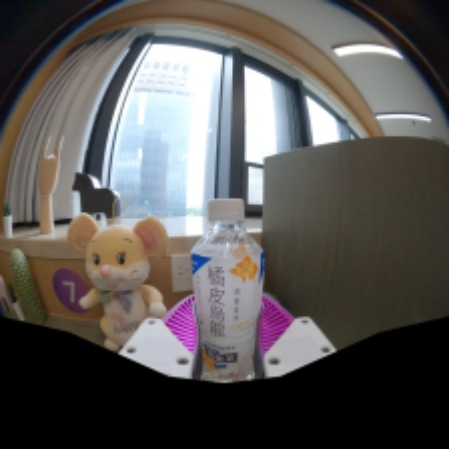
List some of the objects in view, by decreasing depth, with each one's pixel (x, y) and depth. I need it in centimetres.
1. white wall socket: [181, 273], 36.1 cm
2. black horse figurine: [95, 199], 32.0 cm
3. plush mouse toy: [117, 257], 22.5 cm

